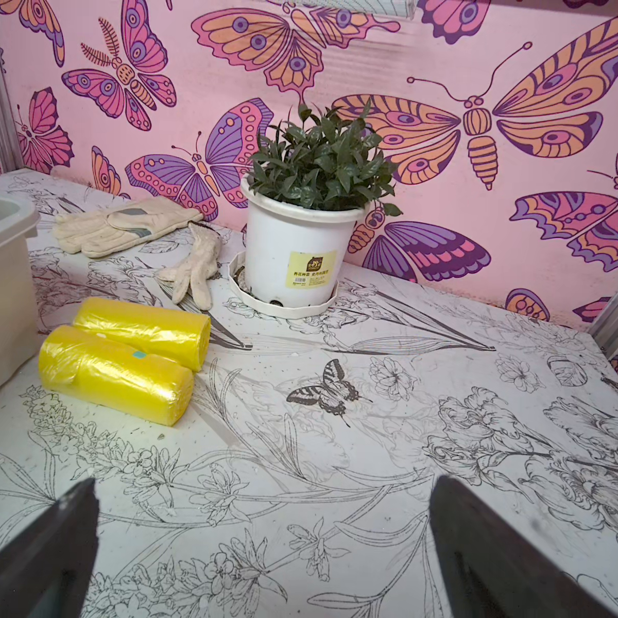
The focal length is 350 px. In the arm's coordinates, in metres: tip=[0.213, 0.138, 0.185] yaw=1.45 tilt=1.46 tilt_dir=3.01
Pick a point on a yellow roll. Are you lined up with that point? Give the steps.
Yellow roll: pixel (90, 367)
Where the gripper would land if lowered straight down: below the image
Gap right in the image ≈ -0.139 m
Gap up in the image ≈ 0.172 m
Image right, in the arm's axes = (cos(yaw), sin(yaw)) = (cos(1.45), sin(1.45)) = (0.121, 0.993)
Image up, in the arm's axes = (-sin(yaw), cos(yaw)) = (-0.993, 0.121)
Move = gap right · image right + gap up · image up = -0.139 · (0.121, 0.993) + 0.172 · (-0.993, 0.121) = (-0.188, -0.117) m
Goal = tip + move = (0.213, 0.138) + (-0.188, -0.117) = (0.025, 0.021) m
Distance to move = √((-0.188)² + (-0.117)²) = 0.221 m
Lined up (within 0.02 m)? 0.221 ≥ 0.02, so no
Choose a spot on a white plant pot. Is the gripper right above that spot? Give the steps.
White plant pot: pixel (296, 239)
Where the gripper would land if lowered straight down: below the image
Gap right in the image ≈ 0.041 m
Gap up in the image ≈ 0.333 m
Image right, in the arm's axes = (cos(yaw), sin(yaw)) = (cos(1.45), sin(1.45)) = (0.121, 0.993)
Image up, in the arm's axes = (-sin(yaw), cos(yaw)) = (-0.993, 0.121)
Move = gap right · image right + gap up · image up = 0.041 · (0.121, 0.993) + 0.333 · (-0.993, 0.121) = (-0.326, 0.081) m
Goal = tip + move = (0.213, 0.138) + (-0.326, 0.081) = (-0.113, 0.219) m
Distance to move = √((-0.326)² + 0.081²) = 0.336 m
Lined up (within 0.02 m)? 0.336 ≥ 0.02, so no
